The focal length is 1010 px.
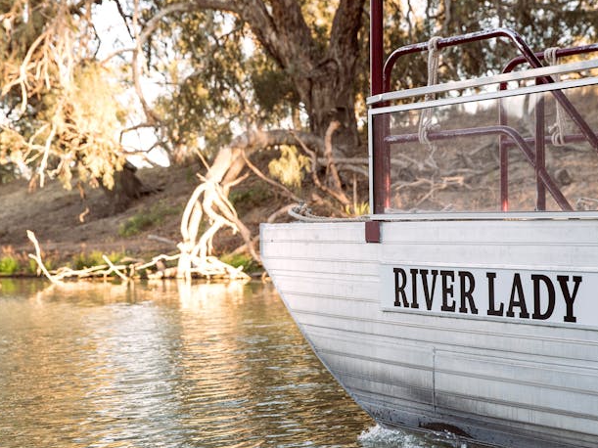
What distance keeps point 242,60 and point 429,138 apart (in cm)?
1765

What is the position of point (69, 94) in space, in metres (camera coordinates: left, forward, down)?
(3.95, 17.32, -2.23)

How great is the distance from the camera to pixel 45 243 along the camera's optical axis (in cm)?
2469

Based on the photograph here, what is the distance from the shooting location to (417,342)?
17.7 ft

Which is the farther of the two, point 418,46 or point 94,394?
point 94,394

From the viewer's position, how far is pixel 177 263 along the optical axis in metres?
19.7

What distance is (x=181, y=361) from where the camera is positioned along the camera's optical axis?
8.87m

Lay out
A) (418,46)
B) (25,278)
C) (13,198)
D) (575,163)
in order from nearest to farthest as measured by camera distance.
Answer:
(575,163) < (418,46) < (25,278) < (13,198)

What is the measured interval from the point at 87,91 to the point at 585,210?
13.8 metres

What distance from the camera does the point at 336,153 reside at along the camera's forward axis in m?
19.8

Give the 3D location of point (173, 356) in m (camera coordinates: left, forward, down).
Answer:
(1.14, 9.18, 1.20)

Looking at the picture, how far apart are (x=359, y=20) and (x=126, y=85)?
15.9 feet

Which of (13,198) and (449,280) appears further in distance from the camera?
(13,198)

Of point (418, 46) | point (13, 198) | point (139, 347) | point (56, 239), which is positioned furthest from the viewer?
point (13, 198)

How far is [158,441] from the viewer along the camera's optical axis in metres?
5.94

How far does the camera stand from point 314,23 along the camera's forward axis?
74.3 feet

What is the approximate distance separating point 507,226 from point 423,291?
0.65 metres

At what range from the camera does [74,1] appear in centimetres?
1837

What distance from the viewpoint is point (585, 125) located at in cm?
475

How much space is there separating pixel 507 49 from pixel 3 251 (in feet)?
39.2

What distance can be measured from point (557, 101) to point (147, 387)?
4.12 meters

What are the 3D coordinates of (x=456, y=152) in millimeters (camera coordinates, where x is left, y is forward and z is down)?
(-823, 5323, -376)
